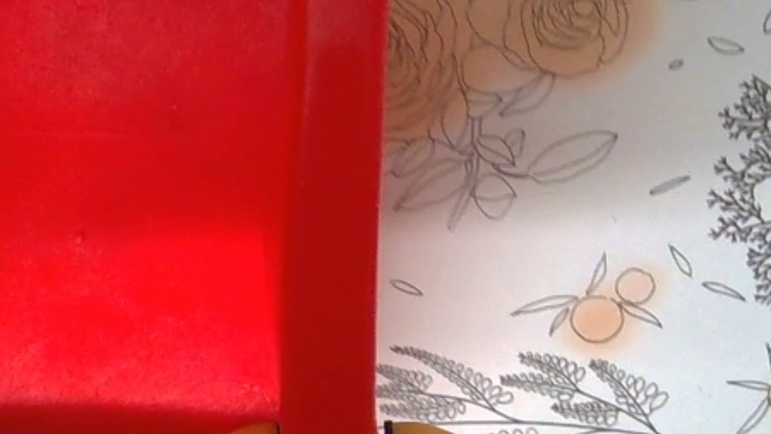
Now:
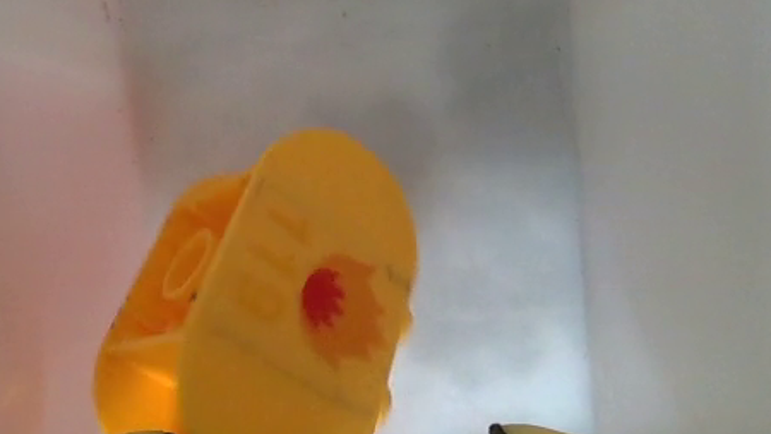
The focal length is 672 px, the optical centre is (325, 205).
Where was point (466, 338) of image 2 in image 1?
out of view
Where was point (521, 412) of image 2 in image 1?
out of view
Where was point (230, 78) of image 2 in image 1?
out of view
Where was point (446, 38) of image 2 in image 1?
out of view
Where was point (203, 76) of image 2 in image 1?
out of view
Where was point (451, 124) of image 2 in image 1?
out of view
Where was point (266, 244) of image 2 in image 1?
out of view
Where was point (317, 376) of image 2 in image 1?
out of view
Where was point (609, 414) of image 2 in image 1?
out of view
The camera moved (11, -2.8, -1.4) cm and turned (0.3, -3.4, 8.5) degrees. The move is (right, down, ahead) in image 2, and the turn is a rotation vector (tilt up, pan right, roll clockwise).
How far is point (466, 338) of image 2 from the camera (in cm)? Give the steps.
Same point in image 1: out of view, so can't triangulate
Depth by eye: about 15.1 cm
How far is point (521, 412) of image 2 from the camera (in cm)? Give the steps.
Same point in image 1: out of view, so can't triangulate
Depth by eye: about 15.1 cm
